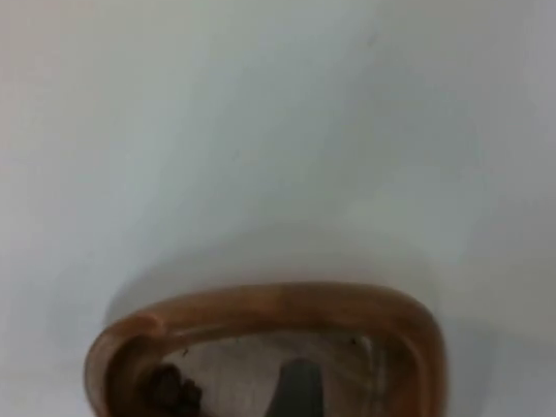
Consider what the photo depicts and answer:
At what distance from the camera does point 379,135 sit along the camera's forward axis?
7.16 inches

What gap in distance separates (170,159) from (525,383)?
0.410 feet

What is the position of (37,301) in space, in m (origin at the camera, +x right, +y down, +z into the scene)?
(-0.070, 0.027, 0.184)

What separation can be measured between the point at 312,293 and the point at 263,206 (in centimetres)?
2.9

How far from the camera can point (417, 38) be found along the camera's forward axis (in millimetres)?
180

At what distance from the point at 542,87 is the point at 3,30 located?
0.495ft

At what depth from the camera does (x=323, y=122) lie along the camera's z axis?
181 millimetres

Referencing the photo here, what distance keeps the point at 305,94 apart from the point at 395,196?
3.9cm

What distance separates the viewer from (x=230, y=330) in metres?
0.176

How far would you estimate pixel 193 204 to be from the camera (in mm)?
182

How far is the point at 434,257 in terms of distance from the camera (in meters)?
0.186

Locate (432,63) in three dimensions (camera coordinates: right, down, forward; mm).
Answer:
(43, -41, 180)

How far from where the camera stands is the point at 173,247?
0.183 meters

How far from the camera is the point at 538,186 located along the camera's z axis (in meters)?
0.185

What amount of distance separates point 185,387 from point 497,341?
0.094 metres

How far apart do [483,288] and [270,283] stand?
63 millimetres

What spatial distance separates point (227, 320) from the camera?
0.570 ft

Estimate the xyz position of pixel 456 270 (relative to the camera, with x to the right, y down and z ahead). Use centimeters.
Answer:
(5.3, 1.9, 18.6)
